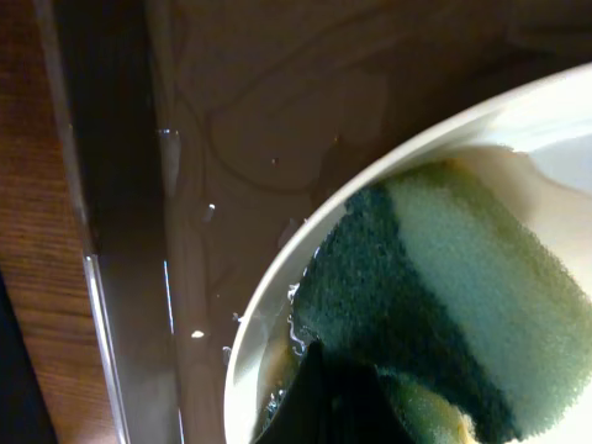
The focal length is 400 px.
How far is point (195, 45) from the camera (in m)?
0.091
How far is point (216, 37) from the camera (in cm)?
9.0
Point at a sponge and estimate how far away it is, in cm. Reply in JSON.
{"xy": [439, 300], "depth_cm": 7.6}
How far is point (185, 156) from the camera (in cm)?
10.1
